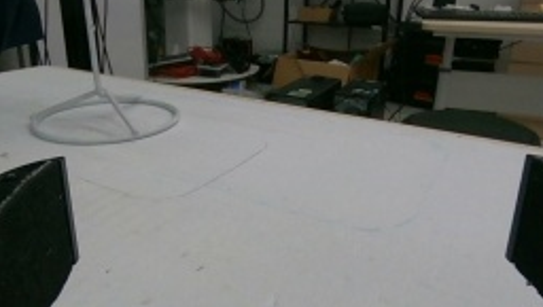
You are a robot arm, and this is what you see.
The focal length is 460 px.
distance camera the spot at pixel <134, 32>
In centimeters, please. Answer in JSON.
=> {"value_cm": 256.2}
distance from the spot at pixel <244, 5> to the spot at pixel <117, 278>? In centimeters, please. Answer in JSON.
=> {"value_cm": 355.8}
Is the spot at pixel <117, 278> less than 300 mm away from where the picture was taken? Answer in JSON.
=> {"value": true}
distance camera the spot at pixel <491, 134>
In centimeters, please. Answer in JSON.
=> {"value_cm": 111.9}
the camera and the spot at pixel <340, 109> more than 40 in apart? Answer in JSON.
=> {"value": true}
